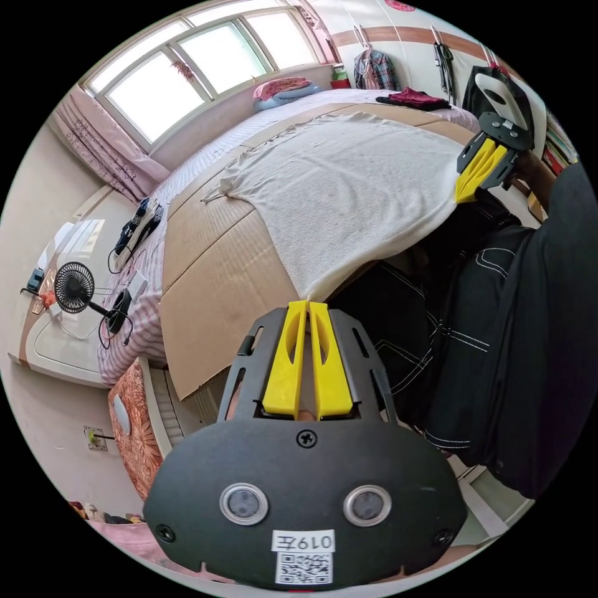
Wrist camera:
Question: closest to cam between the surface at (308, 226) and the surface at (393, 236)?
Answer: The surface at (393, 236)

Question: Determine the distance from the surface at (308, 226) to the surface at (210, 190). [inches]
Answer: 23.5 inches

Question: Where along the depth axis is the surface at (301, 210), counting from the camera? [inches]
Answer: 13.0 inches

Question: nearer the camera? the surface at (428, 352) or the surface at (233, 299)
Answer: The surface at (428, 352)

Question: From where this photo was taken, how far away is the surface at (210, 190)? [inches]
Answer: 23.4 inches

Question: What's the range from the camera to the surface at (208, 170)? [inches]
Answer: 30.5 inches

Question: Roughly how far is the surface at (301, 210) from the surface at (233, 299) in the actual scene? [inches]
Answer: 8.7 inches

